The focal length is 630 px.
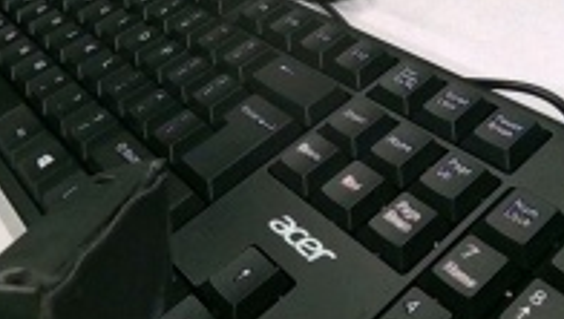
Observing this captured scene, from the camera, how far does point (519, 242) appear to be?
0.141 metres

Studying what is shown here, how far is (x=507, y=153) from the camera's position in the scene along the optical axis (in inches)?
6.34

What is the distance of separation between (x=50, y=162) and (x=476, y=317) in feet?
0.481

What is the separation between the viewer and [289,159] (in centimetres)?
18.3

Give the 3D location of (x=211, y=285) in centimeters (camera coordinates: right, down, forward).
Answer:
(-1.7, 3.2, 16.0)

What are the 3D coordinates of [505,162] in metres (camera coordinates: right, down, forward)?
(0.059, 0.001, 0.161)

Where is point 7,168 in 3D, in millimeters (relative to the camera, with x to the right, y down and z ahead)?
(-94, 3, 226)

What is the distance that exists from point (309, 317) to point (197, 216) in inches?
1.96

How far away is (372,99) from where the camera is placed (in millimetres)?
198

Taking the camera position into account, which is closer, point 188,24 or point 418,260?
point 418,260

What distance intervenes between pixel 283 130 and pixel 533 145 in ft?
0.242

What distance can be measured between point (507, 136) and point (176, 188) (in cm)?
9.7

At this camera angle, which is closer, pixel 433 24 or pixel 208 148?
pixel 208 148

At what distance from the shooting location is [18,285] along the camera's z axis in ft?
0.208

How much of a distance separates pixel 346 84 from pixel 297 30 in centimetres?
3.6

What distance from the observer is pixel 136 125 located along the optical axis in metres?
0.219

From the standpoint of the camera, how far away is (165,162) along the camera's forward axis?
0.673ft

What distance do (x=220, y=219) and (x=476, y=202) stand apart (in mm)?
70

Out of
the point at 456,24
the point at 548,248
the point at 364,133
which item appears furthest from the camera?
the point at 456,24

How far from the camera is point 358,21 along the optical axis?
0.266 m

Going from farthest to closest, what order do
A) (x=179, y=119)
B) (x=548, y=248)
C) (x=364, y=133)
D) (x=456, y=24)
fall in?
(x=456, y=24)
(x=179, y=119)
(x=364, y=133)
(x=548, y=248)

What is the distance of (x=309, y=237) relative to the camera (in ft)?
0.542
